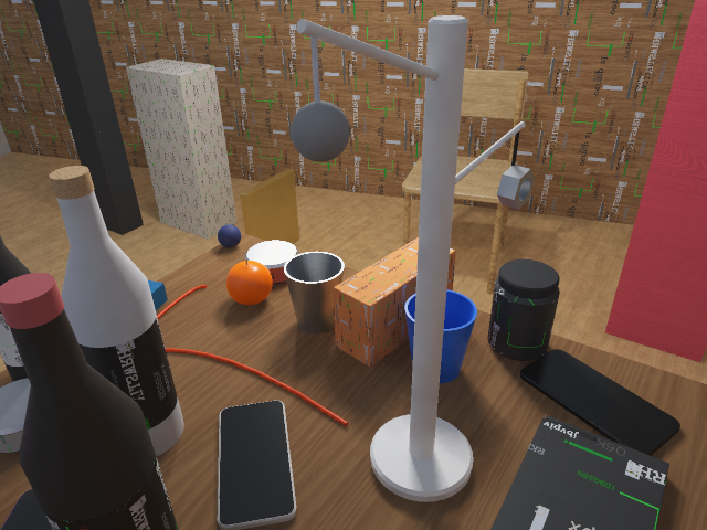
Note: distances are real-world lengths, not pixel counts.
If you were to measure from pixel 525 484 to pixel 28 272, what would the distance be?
0.57 meters

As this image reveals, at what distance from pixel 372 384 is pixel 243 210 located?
1.96m

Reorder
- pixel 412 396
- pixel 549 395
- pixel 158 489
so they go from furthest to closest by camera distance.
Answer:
pixel 549 395 → pixel 412 396 → pixel 158 489

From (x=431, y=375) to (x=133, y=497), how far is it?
0.26m

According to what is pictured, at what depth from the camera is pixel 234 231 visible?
0.93m

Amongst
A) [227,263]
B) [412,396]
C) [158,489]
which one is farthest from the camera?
[227,263]

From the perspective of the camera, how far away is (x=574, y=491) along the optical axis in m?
0.51

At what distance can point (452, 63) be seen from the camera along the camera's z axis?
0.35 m

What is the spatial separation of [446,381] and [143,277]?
0.36 meters

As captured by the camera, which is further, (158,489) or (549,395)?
(549,395)

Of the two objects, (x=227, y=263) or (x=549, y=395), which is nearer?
(x=549, y=395)

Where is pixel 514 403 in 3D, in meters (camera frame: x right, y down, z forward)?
(0.180, 0.156, 0.627)

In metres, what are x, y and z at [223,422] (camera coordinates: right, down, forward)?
(-0.141, 0.171, 0.599)

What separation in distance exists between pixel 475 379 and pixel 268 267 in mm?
343

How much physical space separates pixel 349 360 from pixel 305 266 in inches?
5.69

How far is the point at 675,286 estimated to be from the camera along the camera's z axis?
6.408 ft

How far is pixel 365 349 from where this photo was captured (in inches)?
26.52

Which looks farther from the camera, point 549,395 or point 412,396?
point 549,395

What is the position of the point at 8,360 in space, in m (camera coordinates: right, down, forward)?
(-0.399, 0.110, 0.632)

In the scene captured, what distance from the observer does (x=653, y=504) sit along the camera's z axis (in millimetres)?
498

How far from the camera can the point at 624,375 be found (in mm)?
662

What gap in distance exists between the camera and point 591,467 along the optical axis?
0.53 m

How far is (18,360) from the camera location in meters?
0.63
